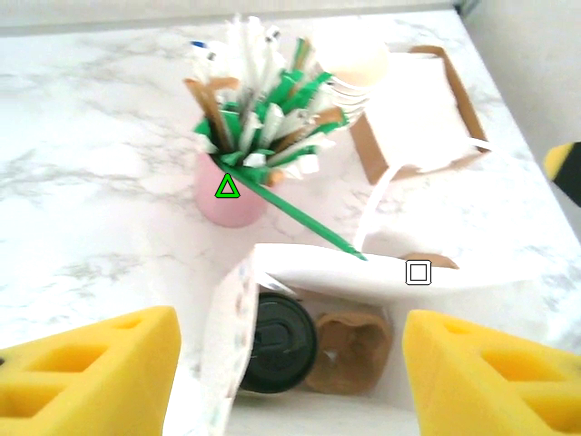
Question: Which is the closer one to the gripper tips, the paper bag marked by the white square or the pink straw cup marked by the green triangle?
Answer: the paper bag

